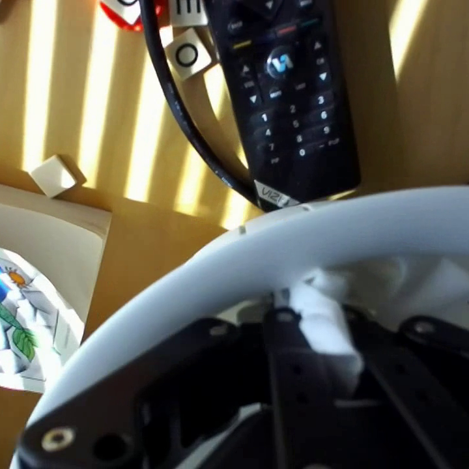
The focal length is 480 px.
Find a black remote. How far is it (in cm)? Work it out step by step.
Pixel: (275, 40)
Edge pixels: (232, 106), (343, 83)
Span in pixels = sqrt((343 - 232)^2 + (106 - 83)^2) = 113 px
True span ≈ 5.3 cm
Distance = focal length * true span / span in pixels = 480 * 5.3 / 113 = 22.5 cm
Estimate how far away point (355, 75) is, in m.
0.248
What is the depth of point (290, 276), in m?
0.129
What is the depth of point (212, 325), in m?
0.120
